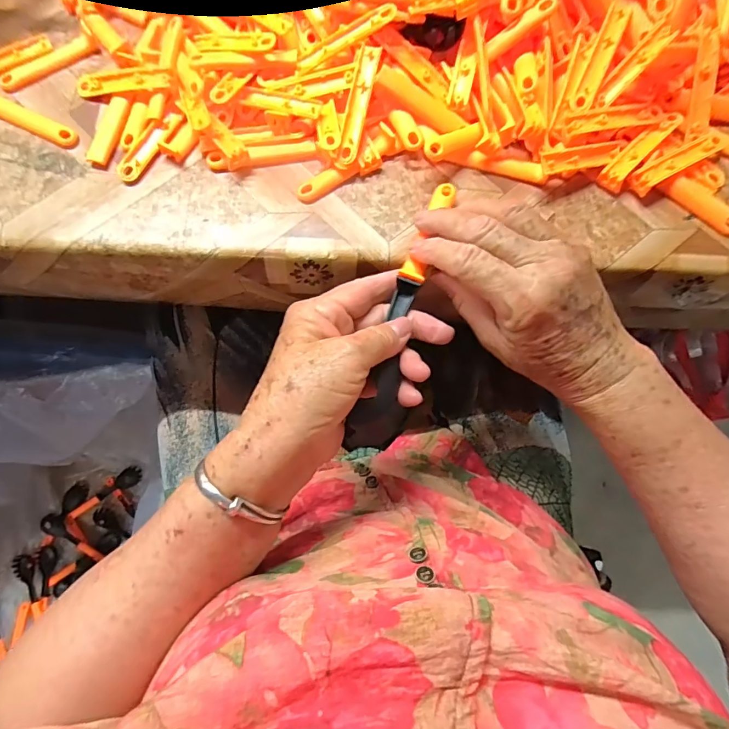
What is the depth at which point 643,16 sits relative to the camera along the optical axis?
316 mm

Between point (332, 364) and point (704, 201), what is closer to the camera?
point (332, 364)

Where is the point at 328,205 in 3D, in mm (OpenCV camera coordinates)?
(-25, -110, 309)

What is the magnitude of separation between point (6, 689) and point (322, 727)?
0.171 m

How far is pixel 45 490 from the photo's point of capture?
2.855 ft

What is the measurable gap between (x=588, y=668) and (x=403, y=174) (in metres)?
0.302

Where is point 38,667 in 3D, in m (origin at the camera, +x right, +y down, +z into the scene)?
(-0.161, 0.149, 0.208)

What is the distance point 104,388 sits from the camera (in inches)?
22.52

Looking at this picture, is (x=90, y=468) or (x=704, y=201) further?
(x=90, y=468)

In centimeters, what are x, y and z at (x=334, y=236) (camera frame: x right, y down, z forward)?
(-2.0, -8.7, 30.4)

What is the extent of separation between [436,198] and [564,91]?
0.380ft

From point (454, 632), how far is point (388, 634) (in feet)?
0.091

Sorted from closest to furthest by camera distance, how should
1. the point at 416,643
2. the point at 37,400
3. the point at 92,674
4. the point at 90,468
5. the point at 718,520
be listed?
the point at 416,643, the point at 92,674, the point at 718,520, the point at 37,400, the point at 90,468

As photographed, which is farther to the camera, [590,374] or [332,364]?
[590,374]

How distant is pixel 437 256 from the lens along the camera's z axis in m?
0.267

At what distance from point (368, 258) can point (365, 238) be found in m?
0.014

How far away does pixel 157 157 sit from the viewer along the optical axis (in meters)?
0.312

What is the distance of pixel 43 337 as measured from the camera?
0.564 meters

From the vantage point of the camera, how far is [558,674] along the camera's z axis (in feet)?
0.594

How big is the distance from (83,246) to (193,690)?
0.272 meters

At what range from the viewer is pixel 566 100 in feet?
1.030

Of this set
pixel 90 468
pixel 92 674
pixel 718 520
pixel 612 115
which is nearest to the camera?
pixel 92 674

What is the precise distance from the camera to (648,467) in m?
0.266
